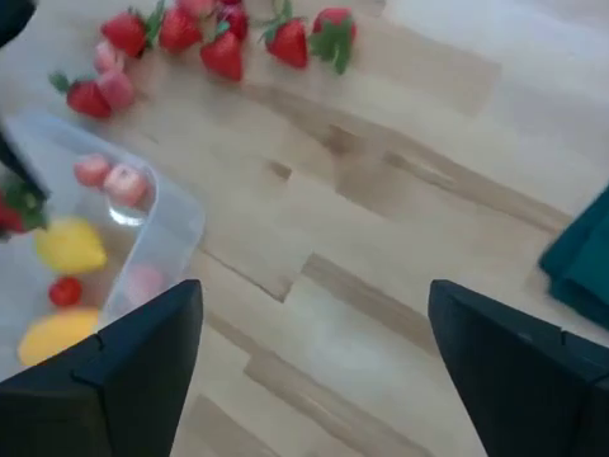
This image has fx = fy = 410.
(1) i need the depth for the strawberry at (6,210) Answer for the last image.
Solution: ~233 mm.
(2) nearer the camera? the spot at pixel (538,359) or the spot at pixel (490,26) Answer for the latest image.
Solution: The spot at pixel (538,359).
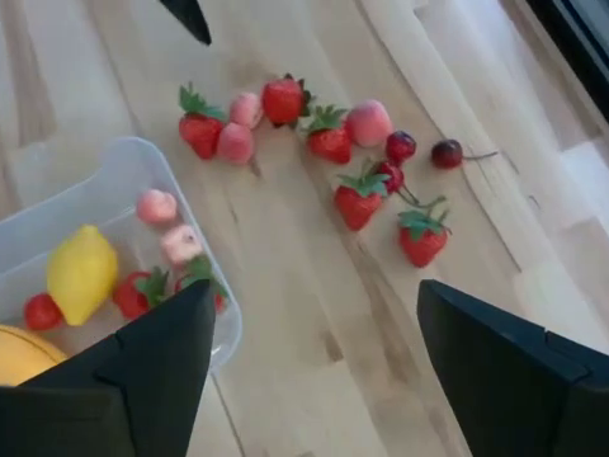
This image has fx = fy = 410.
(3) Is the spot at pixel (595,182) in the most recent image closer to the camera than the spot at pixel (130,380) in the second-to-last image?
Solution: No.
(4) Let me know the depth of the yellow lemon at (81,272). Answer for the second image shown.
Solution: ~251 mm.
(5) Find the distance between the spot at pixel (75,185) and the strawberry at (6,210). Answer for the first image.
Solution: ~122 mm.
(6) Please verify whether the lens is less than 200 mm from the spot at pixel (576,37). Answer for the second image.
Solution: No.
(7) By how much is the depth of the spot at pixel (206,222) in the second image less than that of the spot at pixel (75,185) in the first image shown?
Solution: 48 mm.
